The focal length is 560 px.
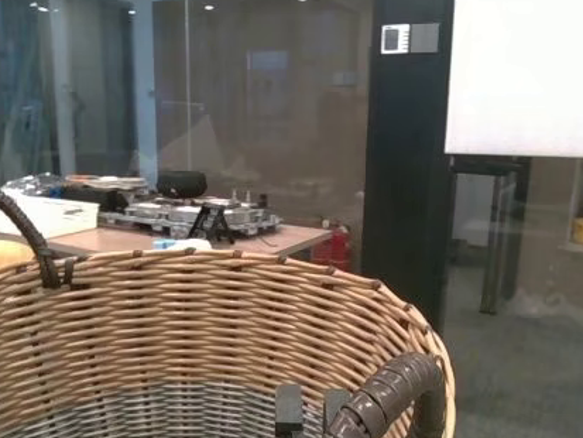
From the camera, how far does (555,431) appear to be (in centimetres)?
178.5

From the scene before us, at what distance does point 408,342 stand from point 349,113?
1738 mm

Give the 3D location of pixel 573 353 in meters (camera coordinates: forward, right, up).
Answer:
(1.729, 0.880, -0.421)

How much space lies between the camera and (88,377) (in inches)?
16.38

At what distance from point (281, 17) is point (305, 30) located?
0.12m

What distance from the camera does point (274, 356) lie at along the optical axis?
435 millimetres

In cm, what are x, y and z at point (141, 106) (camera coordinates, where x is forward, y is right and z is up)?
(264.4, -70.8, 52.8)

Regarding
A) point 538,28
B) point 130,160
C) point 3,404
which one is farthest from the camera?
point 130,160

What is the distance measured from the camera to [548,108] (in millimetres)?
1634

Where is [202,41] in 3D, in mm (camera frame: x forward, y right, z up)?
(2360, -373, 737)

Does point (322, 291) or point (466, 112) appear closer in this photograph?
point (322, 291)

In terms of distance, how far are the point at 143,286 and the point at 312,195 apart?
1.75 metres

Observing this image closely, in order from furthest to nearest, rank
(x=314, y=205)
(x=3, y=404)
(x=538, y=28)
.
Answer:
(x=314, y=205)
(x=538, y=28)
(x=3, y=404)

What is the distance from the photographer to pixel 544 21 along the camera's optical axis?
1608mm

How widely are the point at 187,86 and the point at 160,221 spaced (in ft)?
2.64

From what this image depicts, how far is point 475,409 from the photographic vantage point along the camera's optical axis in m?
1.91

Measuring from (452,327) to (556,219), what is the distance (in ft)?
1.63

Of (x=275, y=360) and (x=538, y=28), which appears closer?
(x=275, y=360)

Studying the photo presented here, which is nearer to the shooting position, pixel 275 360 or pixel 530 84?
pixel 275 360

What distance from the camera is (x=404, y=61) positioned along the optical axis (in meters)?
1.70

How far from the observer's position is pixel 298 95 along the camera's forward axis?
213.5 cm

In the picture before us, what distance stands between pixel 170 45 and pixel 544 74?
155.4 centimetres

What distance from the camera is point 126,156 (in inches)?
108.69
